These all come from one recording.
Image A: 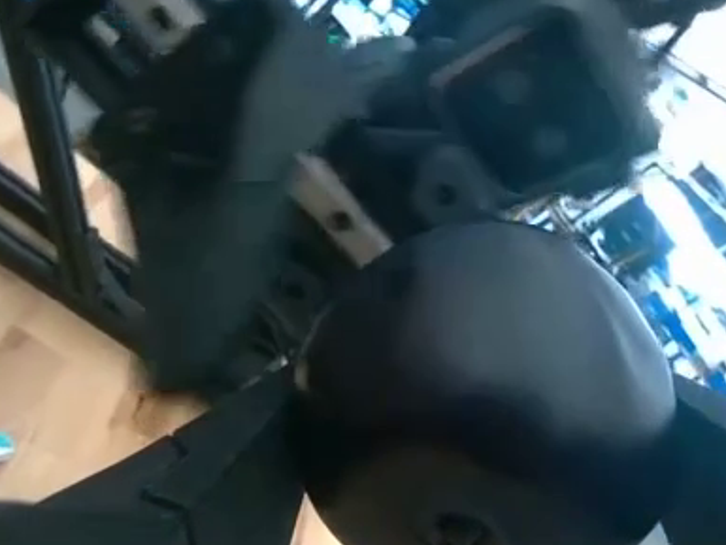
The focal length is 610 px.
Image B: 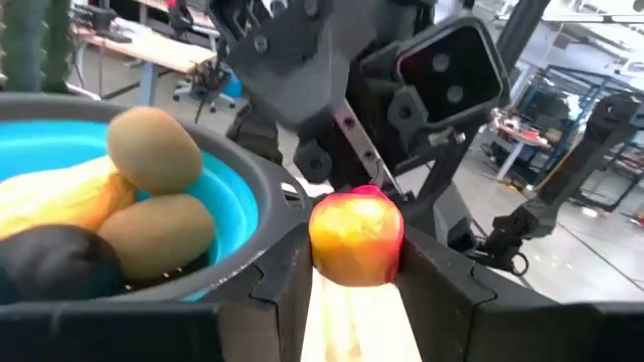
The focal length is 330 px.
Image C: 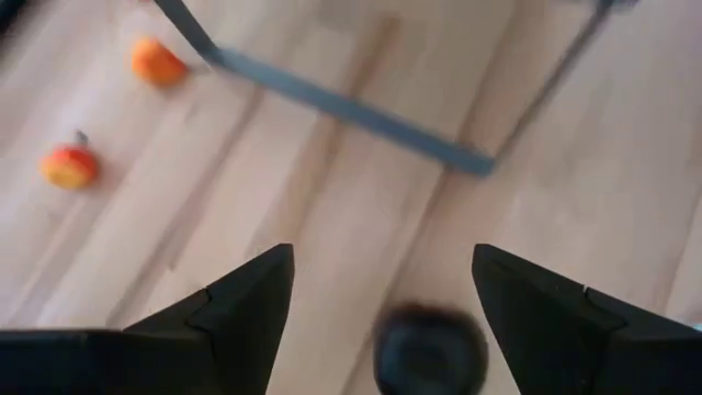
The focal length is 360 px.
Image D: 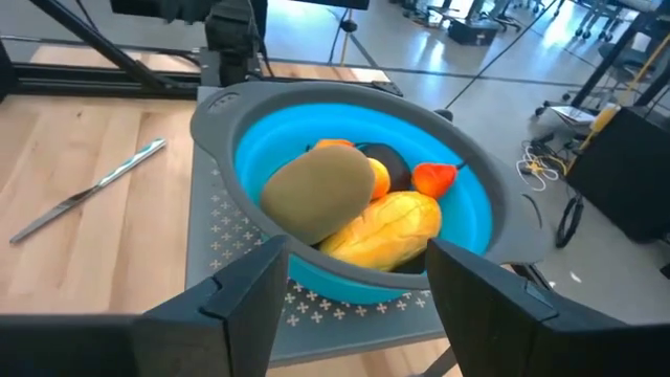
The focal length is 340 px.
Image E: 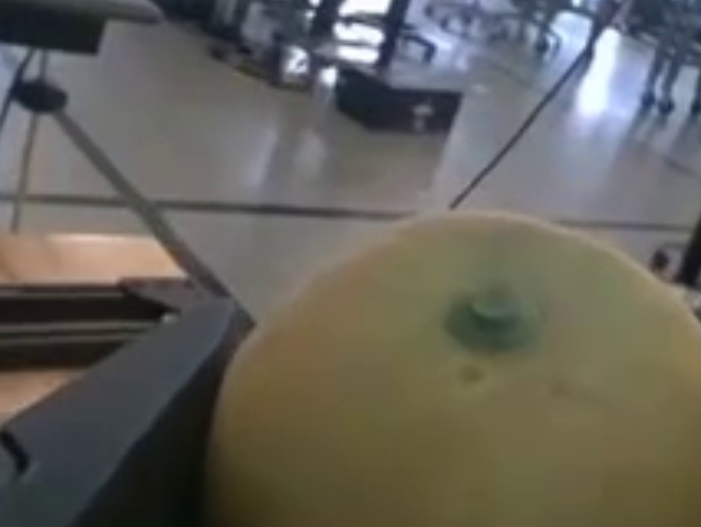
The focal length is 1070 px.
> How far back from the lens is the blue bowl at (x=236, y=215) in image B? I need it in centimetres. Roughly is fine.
Close to 23cm.
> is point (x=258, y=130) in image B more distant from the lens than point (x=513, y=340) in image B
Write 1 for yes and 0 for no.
1
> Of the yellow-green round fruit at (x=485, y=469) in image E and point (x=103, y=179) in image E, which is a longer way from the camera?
Point (x=103, y=179) in image E.
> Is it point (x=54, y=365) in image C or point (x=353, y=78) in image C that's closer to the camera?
Closer: point (x=54, y=365) in image C
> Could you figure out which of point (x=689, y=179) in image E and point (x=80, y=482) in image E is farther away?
Point (x=689, y=179) in image E, it's more distant.
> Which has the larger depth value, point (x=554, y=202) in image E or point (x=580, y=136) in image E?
Point (x=580, y=136) in image E, I'd say.
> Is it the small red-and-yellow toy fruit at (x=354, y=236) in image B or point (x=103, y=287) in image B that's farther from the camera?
Point (x=103, y=287) in image B is deeper.
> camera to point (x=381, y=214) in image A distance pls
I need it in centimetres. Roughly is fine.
Close to 18cm.
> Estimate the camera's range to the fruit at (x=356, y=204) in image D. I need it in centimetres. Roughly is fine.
Roughly 19cm from the viewpoint.
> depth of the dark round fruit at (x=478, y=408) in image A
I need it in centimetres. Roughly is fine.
That's 8cm.
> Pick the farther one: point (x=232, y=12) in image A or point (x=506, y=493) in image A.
The farther one is point (x=232, y=12) in image A.
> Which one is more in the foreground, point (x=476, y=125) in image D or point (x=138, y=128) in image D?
Point (x=138, y=128) in image D is closer.
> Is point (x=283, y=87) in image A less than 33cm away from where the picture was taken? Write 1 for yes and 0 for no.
1
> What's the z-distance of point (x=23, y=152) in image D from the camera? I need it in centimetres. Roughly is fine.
47cm from the camera.
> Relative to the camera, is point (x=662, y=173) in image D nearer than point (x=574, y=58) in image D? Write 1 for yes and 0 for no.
1
